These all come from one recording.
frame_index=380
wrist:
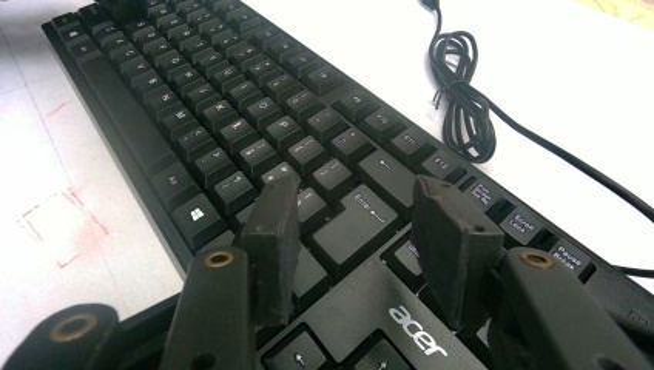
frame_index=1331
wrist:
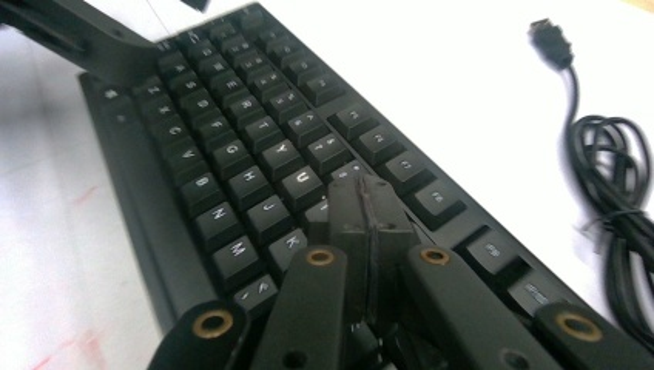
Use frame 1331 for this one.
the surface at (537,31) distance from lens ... 0.223 m
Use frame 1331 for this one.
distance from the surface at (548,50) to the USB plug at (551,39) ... 0.008 m
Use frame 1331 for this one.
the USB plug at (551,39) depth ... 0.215 m
